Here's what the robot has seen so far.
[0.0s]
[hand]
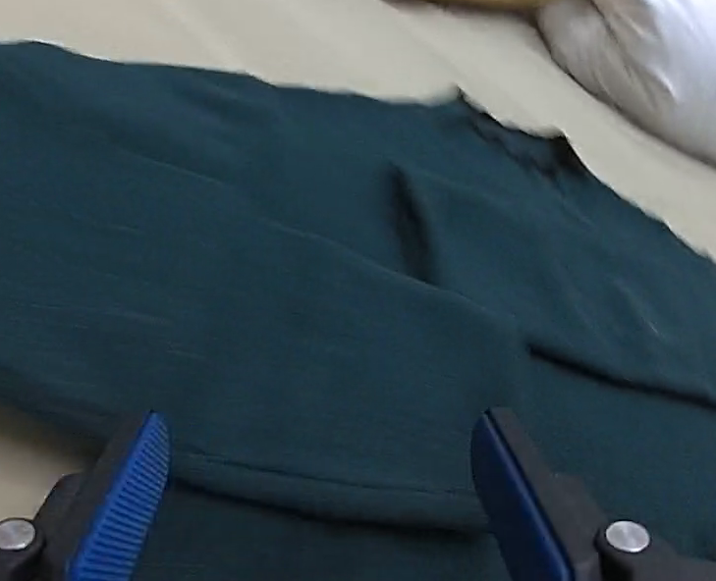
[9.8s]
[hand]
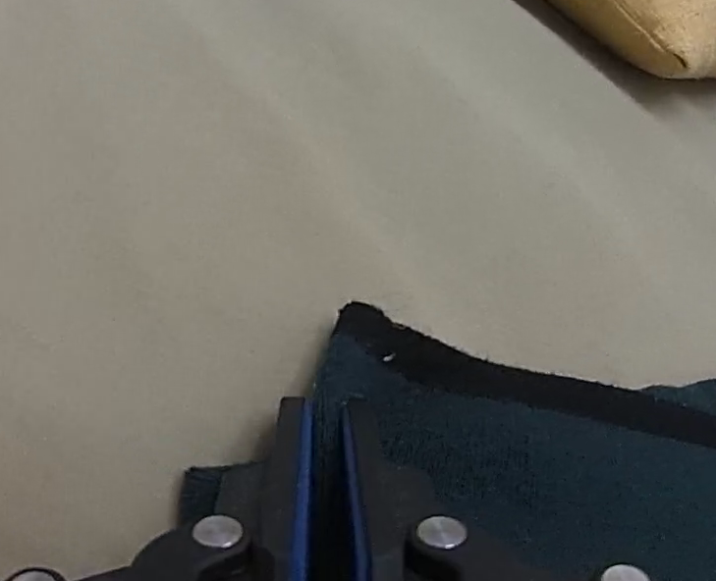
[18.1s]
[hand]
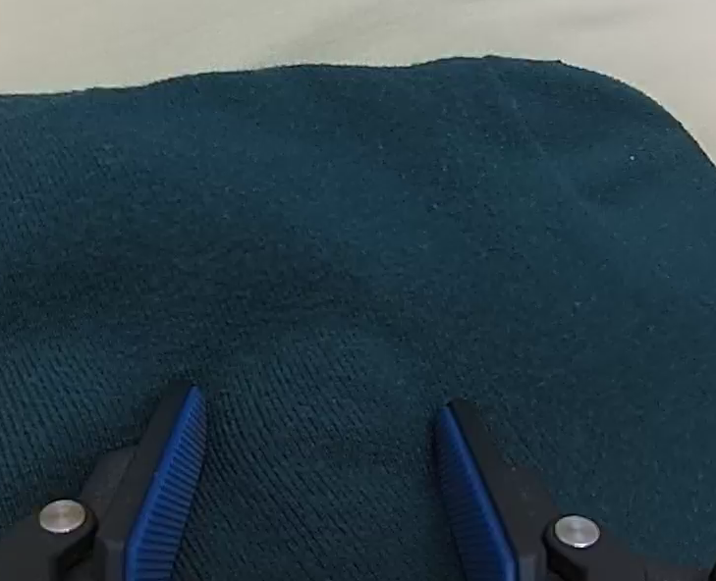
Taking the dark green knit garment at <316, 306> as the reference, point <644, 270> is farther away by 0.03 m.
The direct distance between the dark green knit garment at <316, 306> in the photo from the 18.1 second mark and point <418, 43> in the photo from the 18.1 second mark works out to 0.13 m.
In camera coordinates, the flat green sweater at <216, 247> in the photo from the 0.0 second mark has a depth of 0.20 m.
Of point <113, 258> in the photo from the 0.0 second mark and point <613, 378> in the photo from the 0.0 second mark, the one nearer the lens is point <113, 258> in the photo from the 0.0 second mark.
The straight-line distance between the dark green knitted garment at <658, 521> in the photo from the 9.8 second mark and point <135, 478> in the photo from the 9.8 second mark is 0.12 m.
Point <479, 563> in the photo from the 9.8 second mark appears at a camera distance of 0.07 m.
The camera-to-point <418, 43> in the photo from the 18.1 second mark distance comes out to 0.20 m.
